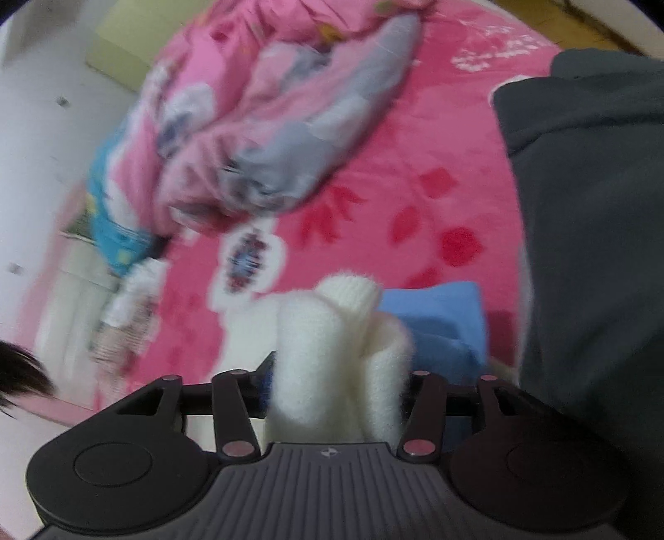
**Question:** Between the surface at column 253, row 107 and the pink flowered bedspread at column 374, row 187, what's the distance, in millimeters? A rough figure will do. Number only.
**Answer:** 404

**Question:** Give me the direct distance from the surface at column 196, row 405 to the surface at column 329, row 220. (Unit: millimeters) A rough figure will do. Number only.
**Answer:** 412

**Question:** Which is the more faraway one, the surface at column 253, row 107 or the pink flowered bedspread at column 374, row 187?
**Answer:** surface at column 253, row 107

